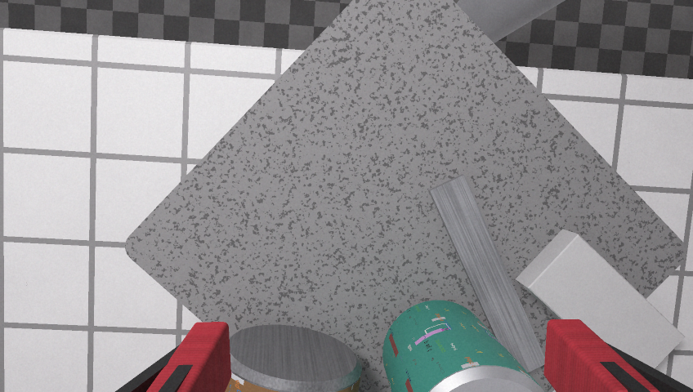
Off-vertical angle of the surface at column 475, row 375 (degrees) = 46 degrees
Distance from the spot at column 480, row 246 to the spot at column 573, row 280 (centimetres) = 6 centimetres
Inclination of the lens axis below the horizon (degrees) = 84 degrees
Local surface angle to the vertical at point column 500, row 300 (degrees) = 90 degrees
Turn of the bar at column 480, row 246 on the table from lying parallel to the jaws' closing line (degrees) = 65 degrees
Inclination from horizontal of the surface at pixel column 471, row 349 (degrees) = 90 degrees
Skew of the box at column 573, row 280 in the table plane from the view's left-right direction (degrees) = 42 degrees
